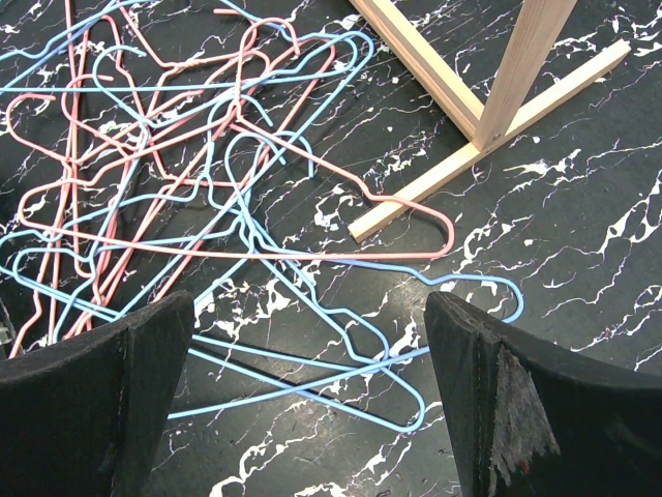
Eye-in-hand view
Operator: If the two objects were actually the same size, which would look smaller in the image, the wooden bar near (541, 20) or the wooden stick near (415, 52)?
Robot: the wooden stick
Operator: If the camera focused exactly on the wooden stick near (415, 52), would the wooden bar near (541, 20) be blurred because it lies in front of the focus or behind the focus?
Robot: in front of the focus
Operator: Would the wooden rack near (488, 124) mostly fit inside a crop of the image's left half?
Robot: no
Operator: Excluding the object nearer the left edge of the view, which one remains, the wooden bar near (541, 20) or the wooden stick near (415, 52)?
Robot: the wooden bar
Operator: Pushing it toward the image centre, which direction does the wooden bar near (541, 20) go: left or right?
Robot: left
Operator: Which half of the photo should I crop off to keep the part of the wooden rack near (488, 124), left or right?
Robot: left
